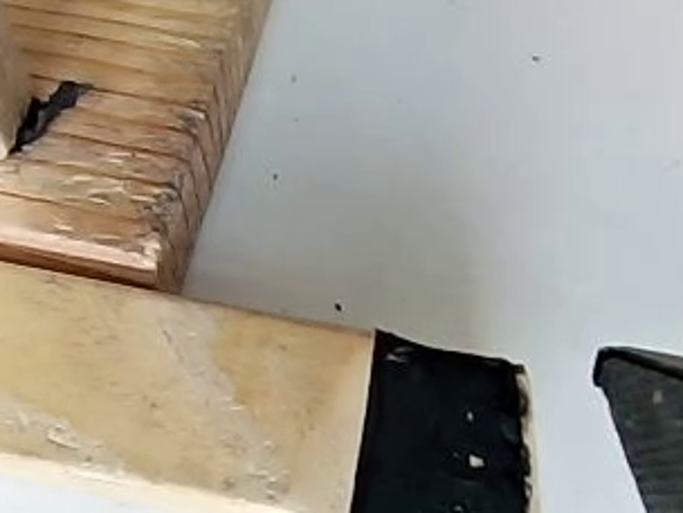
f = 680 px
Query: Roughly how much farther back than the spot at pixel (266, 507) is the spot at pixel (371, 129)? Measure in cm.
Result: 7.5 centimetres
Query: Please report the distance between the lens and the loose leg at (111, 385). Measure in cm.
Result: 11.5 centimetres
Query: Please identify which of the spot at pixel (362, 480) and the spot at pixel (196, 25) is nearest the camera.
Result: the spot at pixel (362, 480)
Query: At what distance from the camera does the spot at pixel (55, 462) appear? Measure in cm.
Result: 10.7 centimetres
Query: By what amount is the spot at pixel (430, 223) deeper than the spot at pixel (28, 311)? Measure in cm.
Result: 4.9 centimetres
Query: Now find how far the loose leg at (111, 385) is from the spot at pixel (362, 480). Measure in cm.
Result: 4.7 centimetres
